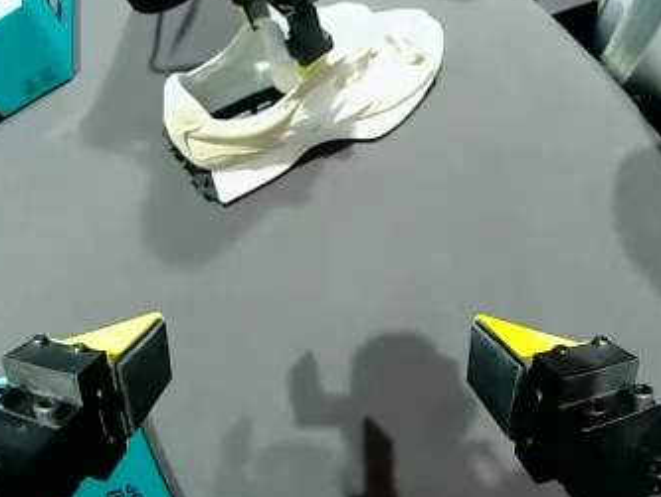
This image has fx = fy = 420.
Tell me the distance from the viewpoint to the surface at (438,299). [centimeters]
33.6 cm

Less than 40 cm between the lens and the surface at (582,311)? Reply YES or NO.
YES

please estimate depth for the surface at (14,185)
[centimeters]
39.6 cm

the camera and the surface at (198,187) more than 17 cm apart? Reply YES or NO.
YES

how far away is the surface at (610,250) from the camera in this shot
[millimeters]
336 mm

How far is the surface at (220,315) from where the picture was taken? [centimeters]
34.2 cm

